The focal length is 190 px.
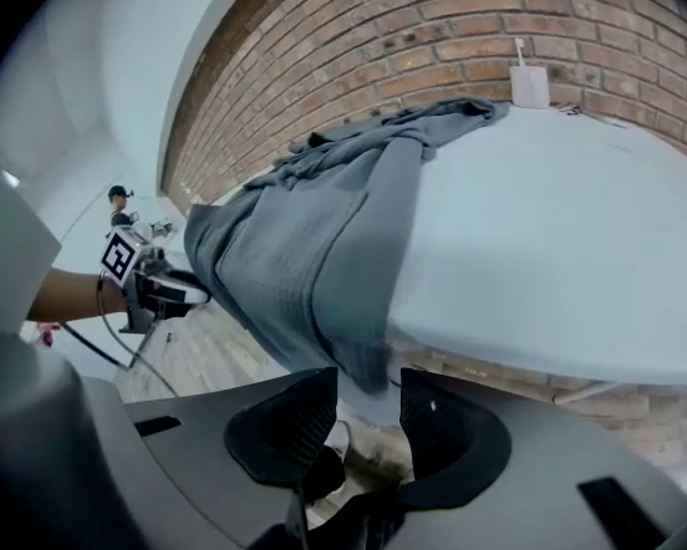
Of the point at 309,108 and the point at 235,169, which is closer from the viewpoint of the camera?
the point at 309,108

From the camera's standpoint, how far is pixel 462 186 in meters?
0.10

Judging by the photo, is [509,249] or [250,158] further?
[250,158]

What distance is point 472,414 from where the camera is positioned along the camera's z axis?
0.142 ft

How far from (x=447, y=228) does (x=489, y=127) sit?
0.22 m

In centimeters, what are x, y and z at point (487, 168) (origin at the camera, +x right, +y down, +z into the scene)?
(9.8, -7.7, 9.9)

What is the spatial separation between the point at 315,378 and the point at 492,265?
0.09 metres

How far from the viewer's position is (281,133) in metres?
0.69

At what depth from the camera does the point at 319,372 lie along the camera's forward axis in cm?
9.0

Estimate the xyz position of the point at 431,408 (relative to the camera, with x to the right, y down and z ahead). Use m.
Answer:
(0.035, 0.056, 0.062)

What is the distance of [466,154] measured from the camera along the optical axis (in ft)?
0.41

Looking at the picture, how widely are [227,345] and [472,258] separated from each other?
1529 millimetres

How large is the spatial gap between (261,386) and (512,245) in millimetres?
117

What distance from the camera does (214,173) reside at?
46.46 inches

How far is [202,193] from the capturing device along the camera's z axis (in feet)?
5.08

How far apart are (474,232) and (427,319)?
0.05 m

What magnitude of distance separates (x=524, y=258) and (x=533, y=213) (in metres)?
0.03

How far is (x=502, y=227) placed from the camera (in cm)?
6.5

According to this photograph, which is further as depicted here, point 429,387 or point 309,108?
point 309,108

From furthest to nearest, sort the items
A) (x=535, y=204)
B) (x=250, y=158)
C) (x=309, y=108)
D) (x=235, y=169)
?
(x=235, y=169) > (x=250, y=158) > (x=309, y=108) > (x=535, y=204)

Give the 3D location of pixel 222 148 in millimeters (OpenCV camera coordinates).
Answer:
(-748, -753, 933)

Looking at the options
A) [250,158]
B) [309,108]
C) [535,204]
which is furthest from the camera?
[250,158]

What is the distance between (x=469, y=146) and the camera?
0.13 meters
